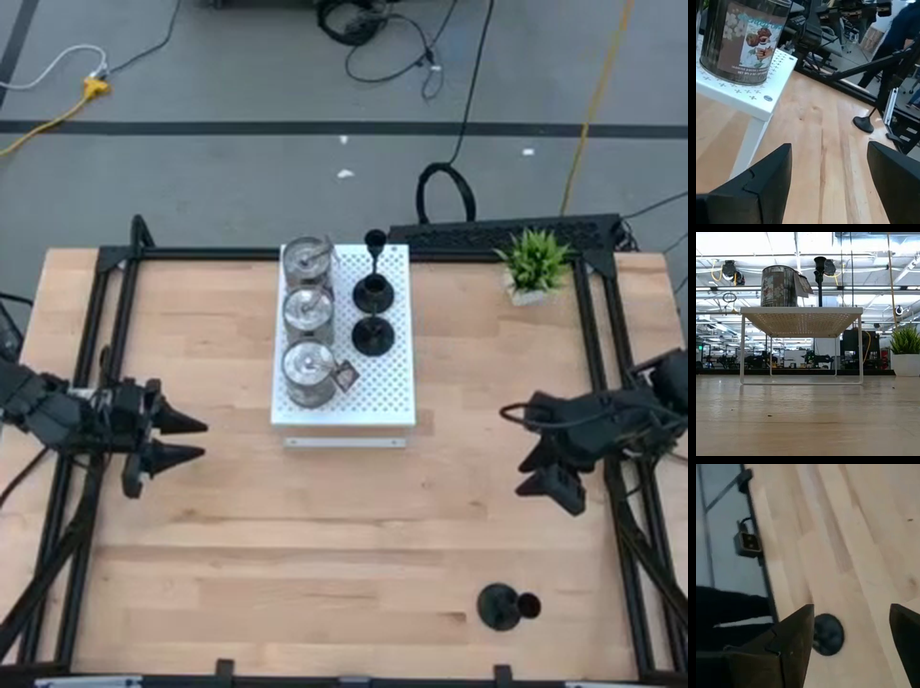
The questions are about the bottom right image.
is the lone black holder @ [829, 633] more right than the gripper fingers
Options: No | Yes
No

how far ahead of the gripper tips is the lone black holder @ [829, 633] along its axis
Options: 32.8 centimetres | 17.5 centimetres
17.5 centimetres

